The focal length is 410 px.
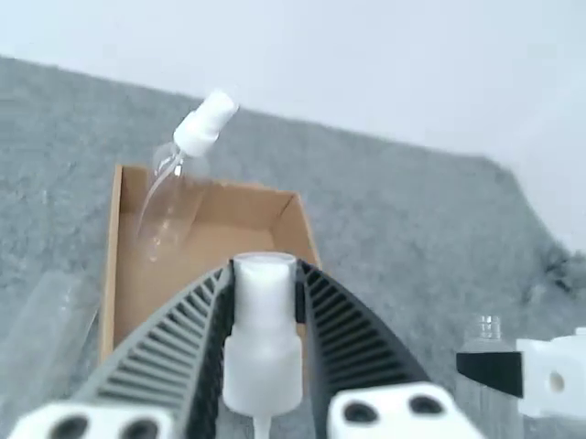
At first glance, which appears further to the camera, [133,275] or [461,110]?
[461,110]

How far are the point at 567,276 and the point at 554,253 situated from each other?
2.25 inches

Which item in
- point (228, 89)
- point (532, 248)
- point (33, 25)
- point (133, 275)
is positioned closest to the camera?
point (133, 275)

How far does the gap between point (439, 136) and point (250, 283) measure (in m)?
0.597

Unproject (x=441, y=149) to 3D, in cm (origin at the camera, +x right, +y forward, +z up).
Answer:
(24.3, 66.8, 11.7)

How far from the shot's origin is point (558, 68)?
59.6 cm

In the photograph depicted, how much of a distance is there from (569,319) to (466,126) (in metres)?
0.308

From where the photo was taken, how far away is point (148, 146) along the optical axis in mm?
421

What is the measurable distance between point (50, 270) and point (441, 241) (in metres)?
0.428

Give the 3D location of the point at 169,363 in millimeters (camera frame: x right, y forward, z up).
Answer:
(-25, 86, -30)

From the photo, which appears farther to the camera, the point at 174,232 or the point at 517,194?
the point at 517,194

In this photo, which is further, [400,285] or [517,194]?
[517,194]

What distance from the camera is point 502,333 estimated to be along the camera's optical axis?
1.483 ft

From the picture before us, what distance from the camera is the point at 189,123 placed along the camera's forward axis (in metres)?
0.253

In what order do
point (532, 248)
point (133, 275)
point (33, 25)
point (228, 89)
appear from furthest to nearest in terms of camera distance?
point (532, 248), point (228, 89), point (33, 25), point (133, 275)

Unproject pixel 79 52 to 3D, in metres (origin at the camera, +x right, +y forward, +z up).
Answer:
(-0.211, 0.412, 0.168)

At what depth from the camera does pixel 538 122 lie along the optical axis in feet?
2.235

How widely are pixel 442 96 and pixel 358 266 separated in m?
0.308

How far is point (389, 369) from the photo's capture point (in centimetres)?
8.5

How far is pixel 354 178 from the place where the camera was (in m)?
0.542

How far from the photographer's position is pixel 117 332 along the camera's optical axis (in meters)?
0.277

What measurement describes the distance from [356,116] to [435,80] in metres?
0.114

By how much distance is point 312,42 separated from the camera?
0.472m
